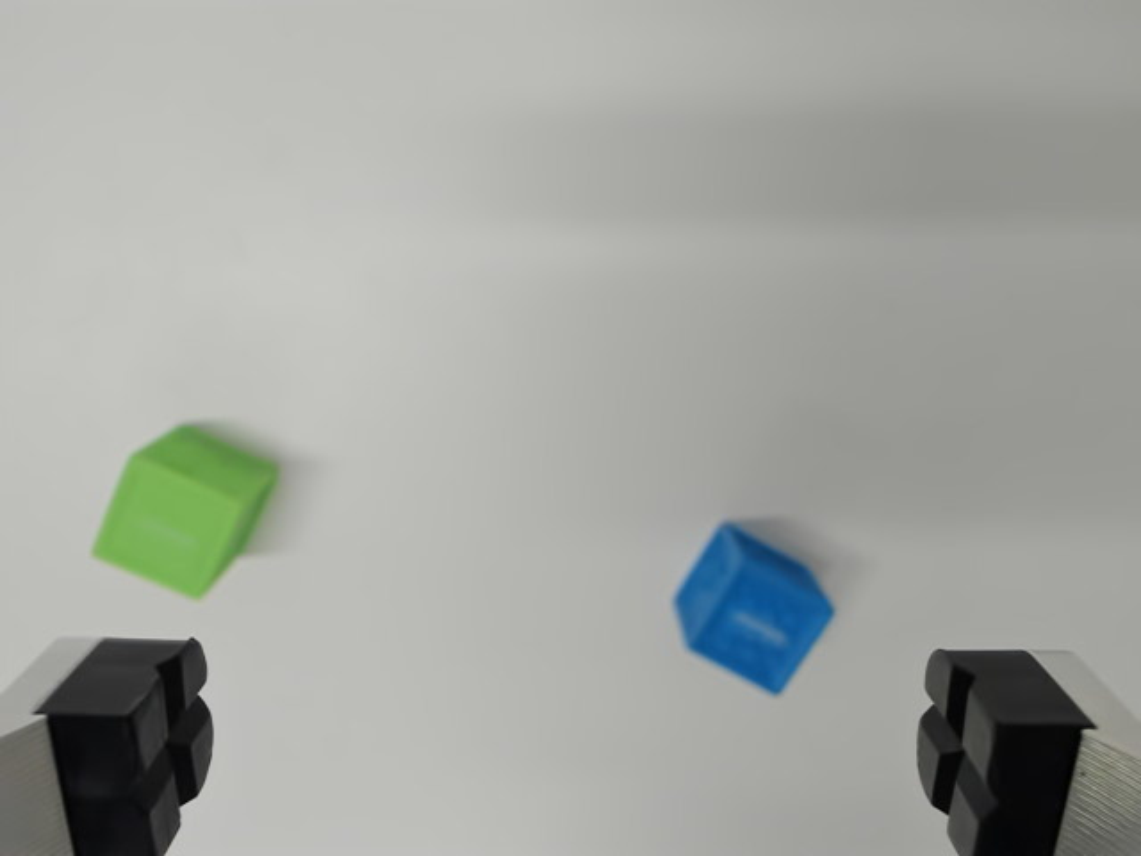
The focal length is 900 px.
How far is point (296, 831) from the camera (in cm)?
52.0
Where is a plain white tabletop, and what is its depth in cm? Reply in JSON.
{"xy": [571, 268], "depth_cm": 44.3}
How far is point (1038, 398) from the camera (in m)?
0.462
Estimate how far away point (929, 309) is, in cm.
45.0
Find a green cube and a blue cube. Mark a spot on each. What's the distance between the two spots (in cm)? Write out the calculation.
Green cube: pixel (182, 509), depth ~ 41.0 cm
Blue cube: pixel (753, 607), depth ~ 43.4 cm
Gap across the image ~ 26.7 cm
Depth gap = 43.4 - 41.0 = 2.4 cm
Distance = sqrt(gap across the image**2 + depth gap**2) = sqrt(26.7**2 + 2.4**2) = 26.8 cm
